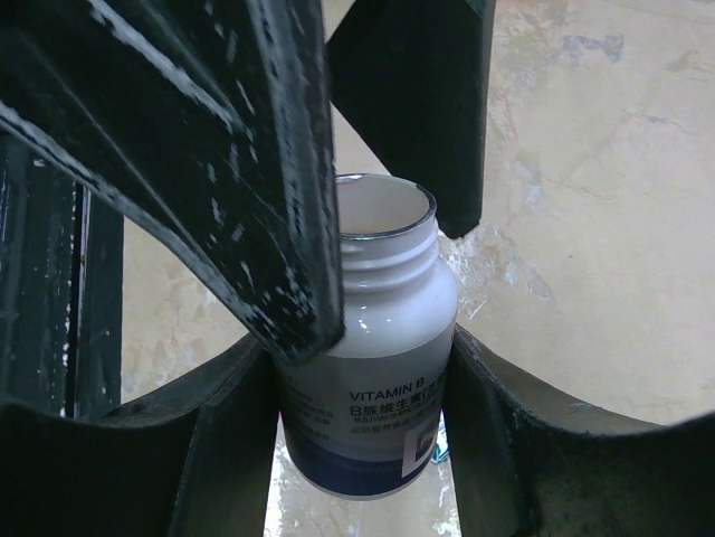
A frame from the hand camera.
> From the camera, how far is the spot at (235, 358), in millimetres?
104
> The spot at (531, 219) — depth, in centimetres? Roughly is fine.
36
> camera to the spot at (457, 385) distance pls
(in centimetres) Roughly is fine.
12
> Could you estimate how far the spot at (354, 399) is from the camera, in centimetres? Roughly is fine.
10
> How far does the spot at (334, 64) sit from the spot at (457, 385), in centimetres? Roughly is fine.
11
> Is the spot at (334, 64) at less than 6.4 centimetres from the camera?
no
